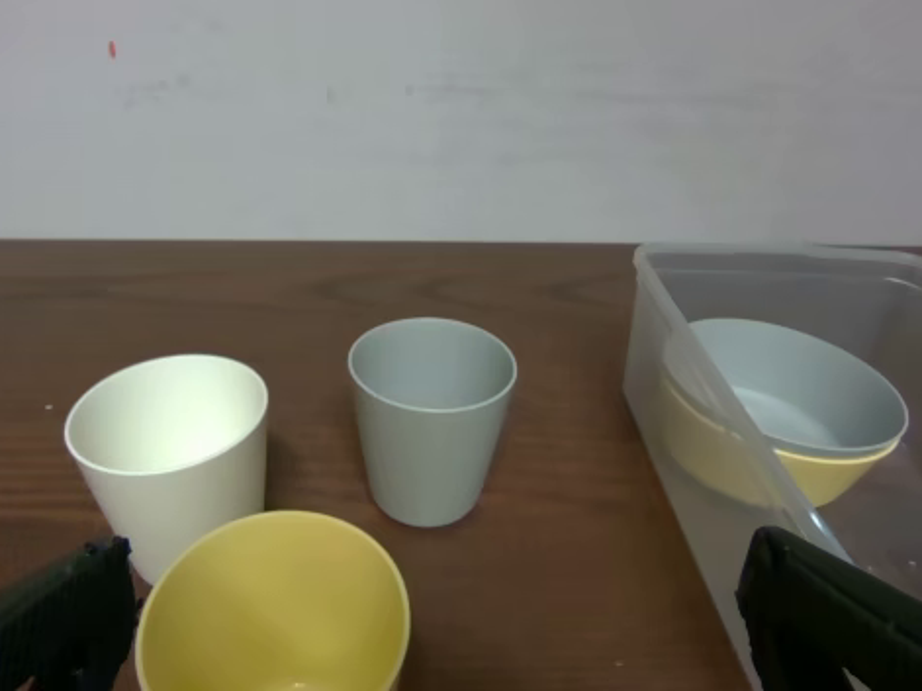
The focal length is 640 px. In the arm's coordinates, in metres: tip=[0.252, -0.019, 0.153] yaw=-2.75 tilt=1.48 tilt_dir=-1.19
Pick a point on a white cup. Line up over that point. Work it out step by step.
White cup: pixel (431, 367)
Where the gripper would land: below the picture
Offset right in the picture: about 0.011 m
Offset up in the picture: about 0.210 m
Picture right, in the arm's axes = (cos(yaw), sin(yaw)) = (cos(-2.75), sin(-2.75)) = (-0.924, -0.382)
Picture up, in the arm's axes = (-sin(yaw), cos(yaw)) = (0.382, -0.924)
Move = offset right * picture right + offset up * picture up = 0.011 * (-0.924, -0.382) + 0.210 * (0.382, -0.924) = (0.070, -0.198) m
New position = tip + move = (0.252, -0.019) + (0.070, -0.198) = (0.322, -0.217) m
Distance to move = sqrt(0.070^2 + (-0.198)^2) = 0.210 m
Lined up before moving (within 0.02 m)? 0.210 >= 0.02, so no
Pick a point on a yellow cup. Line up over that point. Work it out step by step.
Yellow cup: pixel (275, 611)
Where the gripper would land: below the picture
Offset right in the picture: about -0.044 m
Offset up in the picture: about 0.079 m
Picture right, in the arm's axes = (cos(yaw), sin(yaw)) = (cos(-2.75), sin(-2.75)) = (-0.924, -0.382)
Picture up, in the arm's axes = (-sin(yaw), cos(yaw)) = (0.382, -0.924)
Move = offset right * picture right + offset up * picture up = -0.044 * (-0.924, -0.382) + 0.079 * (0.382, -0.924) = (0.071, -0.056) m
New position = tip + move = (0.252, -0.019) + (0.071, -0.056) = (0.323, -0.075) m
Distance to move = sqrt(0.071^2 + (-0.056)^2) = 0.090 m
Lined up before moving (within 0.02 m)? 0.090 >= 0.02, so no
